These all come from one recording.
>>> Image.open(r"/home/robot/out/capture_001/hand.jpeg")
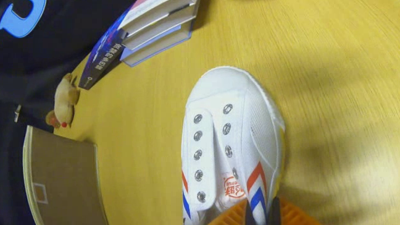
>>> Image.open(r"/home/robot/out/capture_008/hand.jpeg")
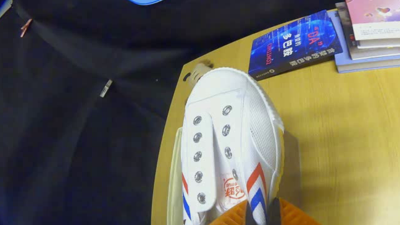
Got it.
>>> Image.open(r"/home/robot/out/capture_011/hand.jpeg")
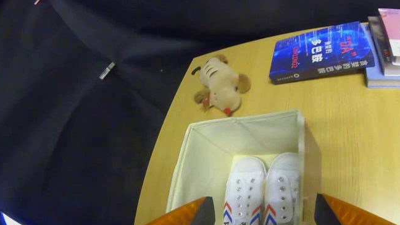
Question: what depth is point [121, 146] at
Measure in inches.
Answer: 38.9

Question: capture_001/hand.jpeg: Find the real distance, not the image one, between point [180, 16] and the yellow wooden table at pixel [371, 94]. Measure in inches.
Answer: 12.1

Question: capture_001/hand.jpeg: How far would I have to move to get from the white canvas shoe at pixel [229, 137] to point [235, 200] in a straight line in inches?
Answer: 2.1

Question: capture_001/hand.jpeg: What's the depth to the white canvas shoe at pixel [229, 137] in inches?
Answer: 6.0

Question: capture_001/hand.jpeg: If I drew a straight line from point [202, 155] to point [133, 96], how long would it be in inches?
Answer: 11.0

